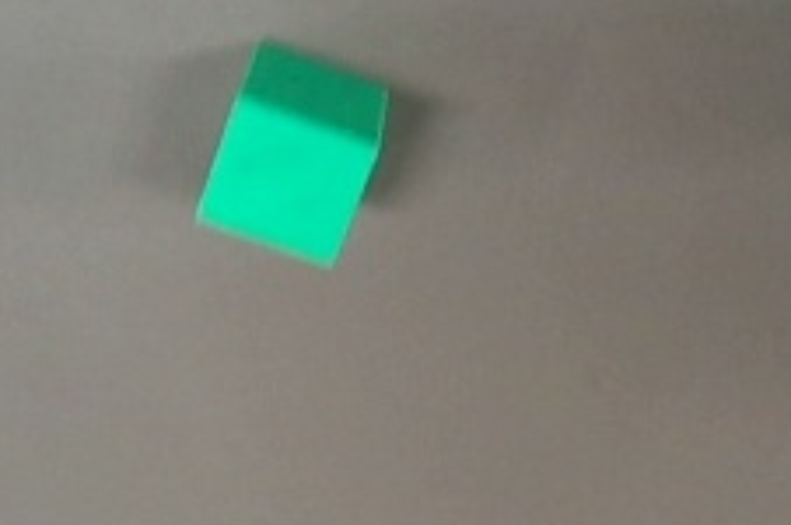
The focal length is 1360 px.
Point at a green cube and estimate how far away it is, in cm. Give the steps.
Position in the image: (299, 148)
Opposite edges: (262, 242), (331, 63)
Size in pixels = √((331 − 262)² + (242 − 63)²) = 192 px
Physical size ≈ 4.7 cm
Distance = focal length × physical size ÷ size in pixels = 1360 × 4.7 ÷ 192 = 33.3 cm
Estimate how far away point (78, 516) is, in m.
0.417
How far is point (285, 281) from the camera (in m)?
0.370
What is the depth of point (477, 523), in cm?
41.7
